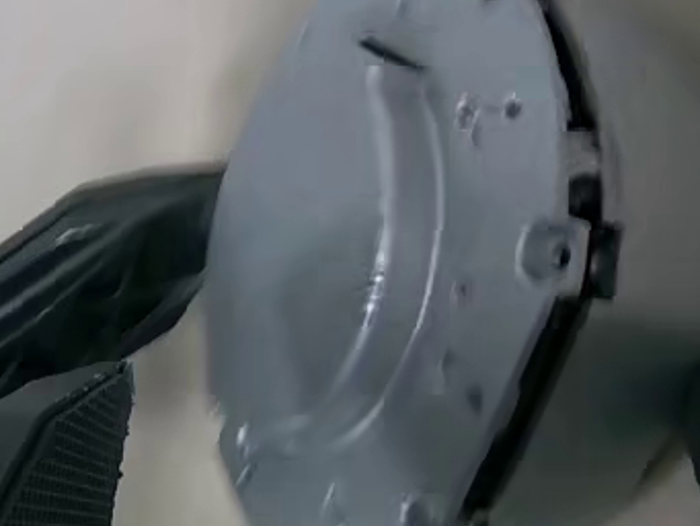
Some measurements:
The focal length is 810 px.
Q1. Checking: how far is the spot at 386,321 from my camera right now? Report lengths in inches. Answer in JSON.
A1. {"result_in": 3.7}

Q2. I need to know which is nearer the camera, the spot at 586,85 or the spot at 319,153. Answer in JSON.
A2. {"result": "spot at 586,85"}

Q3. between the spot at 58,303 and the spot at 454,475 which is further from camera
Answer in JSON.
A3. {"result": "spot at 58,303"}

Q4. Work out how far the spot at 60,481 is from the camera's viewpoint. Report lengths in inches. Answer in JSON.
A4. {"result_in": 2.9}

Q5. distance from camera to the spot at 27,500? Report lengths in inches. Answer in JSON.
A5. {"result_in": 2.6}

Q6. how far away is the spot at 319,153 from the spot at 58,303
Report lengths in inches. Answer in JSON.
A6. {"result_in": 2.0}

